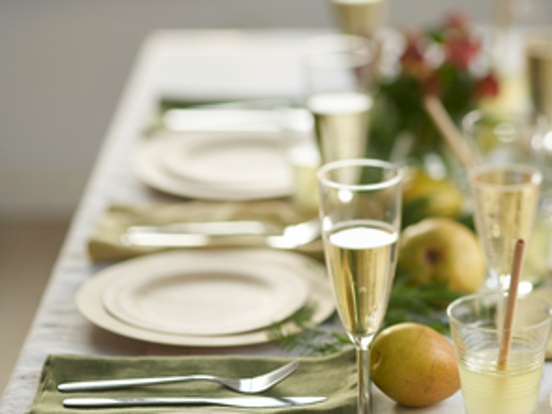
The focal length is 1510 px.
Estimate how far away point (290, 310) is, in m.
1.35
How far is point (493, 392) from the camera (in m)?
1.15
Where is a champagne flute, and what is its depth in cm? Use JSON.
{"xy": [360, 280], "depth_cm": 111.4}
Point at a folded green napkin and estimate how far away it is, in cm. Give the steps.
Position in the image: (169, 366)
Opposite edges: (38, 388), (356, 384)
Apparent span = sqrt((356 - 38)^2 + (388 - 384)^2) = 318 px
Physical span ≈ 25.9 cm
Distance = focal length * physical span / apparent span = 1510 * 25.9 / 318 = 123.0 cm
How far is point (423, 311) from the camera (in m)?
1.37
